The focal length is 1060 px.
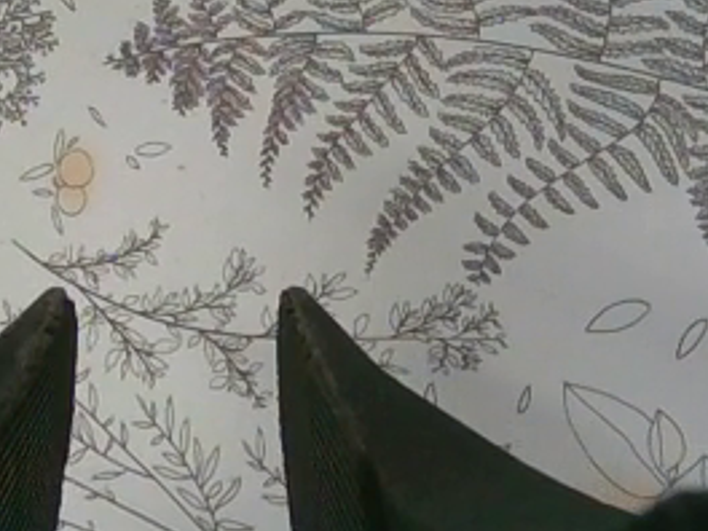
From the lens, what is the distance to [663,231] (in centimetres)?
21.3

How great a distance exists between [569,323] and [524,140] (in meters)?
0.037

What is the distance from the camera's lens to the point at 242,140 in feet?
0.784

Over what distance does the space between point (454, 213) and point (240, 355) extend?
0.057 m

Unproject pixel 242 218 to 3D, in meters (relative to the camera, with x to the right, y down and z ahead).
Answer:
(-0.026, -0.011, 0.239)

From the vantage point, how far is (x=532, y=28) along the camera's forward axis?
22.1cm

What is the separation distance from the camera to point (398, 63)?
22.9 centimetres

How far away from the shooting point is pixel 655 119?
0.214 meters

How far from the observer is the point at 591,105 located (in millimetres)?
218

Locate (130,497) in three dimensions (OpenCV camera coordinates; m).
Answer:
(-0.052, 0.054, 0.246)

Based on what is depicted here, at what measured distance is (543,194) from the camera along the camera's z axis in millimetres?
220

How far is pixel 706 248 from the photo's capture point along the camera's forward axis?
21.1 cm

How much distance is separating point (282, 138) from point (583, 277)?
0.070 meters

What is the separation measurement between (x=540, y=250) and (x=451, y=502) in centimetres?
14.5

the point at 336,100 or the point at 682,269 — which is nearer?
the point at 682,269

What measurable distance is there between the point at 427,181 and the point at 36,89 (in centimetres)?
10.3

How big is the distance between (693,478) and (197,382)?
0.103 m

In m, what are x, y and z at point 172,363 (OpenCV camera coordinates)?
(-0.042, 0.022, 0.243)

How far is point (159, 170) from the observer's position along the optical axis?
24.5cm
